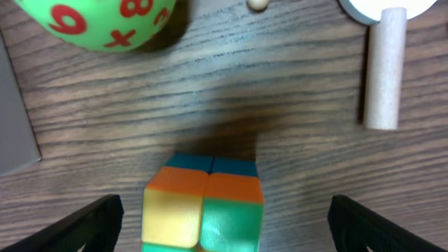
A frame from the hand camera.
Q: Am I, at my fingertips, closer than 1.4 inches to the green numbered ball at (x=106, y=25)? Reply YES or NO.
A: NO
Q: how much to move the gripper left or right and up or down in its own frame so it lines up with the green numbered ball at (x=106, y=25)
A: left: 1.6 inches, up: 2.8 inches
